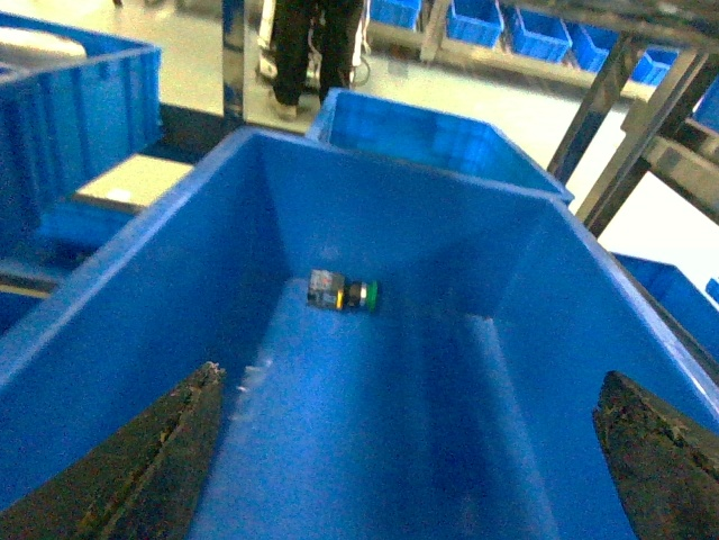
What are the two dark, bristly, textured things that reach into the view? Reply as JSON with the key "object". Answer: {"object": "gripper fingers"}
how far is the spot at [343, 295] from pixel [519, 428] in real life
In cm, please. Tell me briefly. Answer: 23.0 centimetres
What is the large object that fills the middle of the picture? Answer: It is a blue plastic bin.
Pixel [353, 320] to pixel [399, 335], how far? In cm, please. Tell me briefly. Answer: ~5.5 centimetres
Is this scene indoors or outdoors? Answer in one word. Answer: Indoors
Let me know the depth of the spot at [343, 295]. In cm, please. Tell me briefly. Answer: That's 51.6 centimetres.
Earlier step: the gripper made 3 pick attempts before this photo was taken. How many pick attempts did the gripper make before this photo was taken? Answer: The gripper made 3 pick attempts.
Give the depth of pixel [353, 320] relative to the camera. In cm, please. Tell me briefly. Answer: Maybe 51.0 centimetres.
